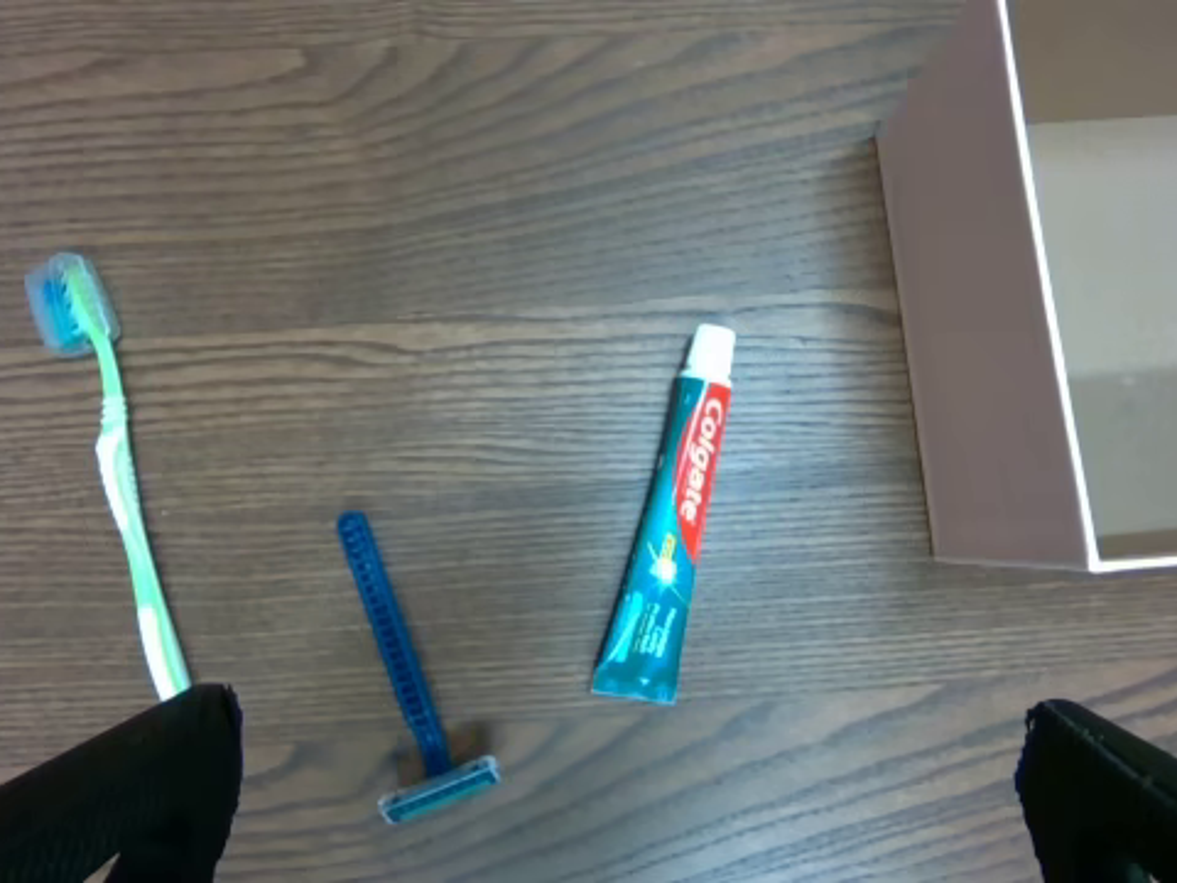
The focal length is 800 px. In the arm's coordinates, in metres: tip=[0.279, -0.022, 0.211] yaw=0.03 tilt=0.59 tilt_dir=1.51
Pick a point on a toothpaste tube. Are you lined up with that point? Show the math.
Toothpaste tube: pixel (641, 653)
Where the gripper would land: (598, 605)
Offset right in the image ≈ 0.016 m
Offset up in the image ≈ -0.018 m
Image right, in the arm's axes = (cos(yaw), sin(yaw)) = (cos(0.03), sin(0.03)) = (1.000, 0.030)
Image up, in the arm's axes = (-sin(yaw), cos(yaw)) = (-0.030, 1.000)
Move = offset right · image right + offset up · image up = 0.016 · (1.000, 0.030) + (-0.018) · (-0.030, 1.000) = (0.017, -0.018) m
Goal = tip + move = (0.279, -0.022) + (0.017, -0.018) = (0.296, -0.040) m
Length of the move = √(0.017² + (-0.018)²) = 0.025 m
Lined up (within 0.02 m)? 0.025 ≥ 0.02, so no
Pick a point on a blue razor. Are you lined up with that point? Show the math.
Blue razor: pixel (454, 783)
Where the gripper would land: (598, 605)
Offset right in the image ≈ -0.051 m
Offset up in the image ≈ -0.063 m
Image right, in the arm's axes = (cos(yaw), sin(yaw)) = (cos(0.03), sin(0.03)) = (1.000, 0.030)
Image up, in the arm's axes = (-sin(yaw), cos(yaw)) = (-0.030, 1.000)
Move = offset right · image right + offset up · image up = -0.051 · (1.000, 0.030) + (-0.063) · (-0.030, 1.000) = (-0.049, -0.065) m
Goal = tip + move = (0.279, -0.022) + (-0.049, -0.065) = (0.230, -0.087) m
Length of the move = √((-0.049)² + (-0.065)²) = 0.081 m
Lined up (within 0.02 m)? 0.081 ≥ 0.02, so no
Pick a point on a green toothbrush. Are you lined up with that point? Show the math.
Green toothbrush: pixel (69, 302)
Where the gripper would land: (598, 605)
Offset right in the image ≈ -0.205 m
Offset up in the image ≈ 0.113 m
Image right, in the arm's axes = (cos(yaw), sin(yaw)) = (cos(0.03), sin(0.03)) = (1.000, 0.030)
Image up, in the arm's axes = (-sin(yaw), cos(yaw)) = (-0.030, 1.000)
Move = offset right · image right + offset up · image up = -0.205 · (1.000, 0.030) + 0.113 · (-0.030, 1.000) = (-0.208, 0.107) m
Goal = tip + move = (0.279, -0.022) + (-0.208, 0.107) = (0.071, 0.085) m
Length of the move = √((-0.208)² + 0.107²) = 0.234 m
Lined up (within 0.02 m)? 0.234 ≥ 0.02, so no
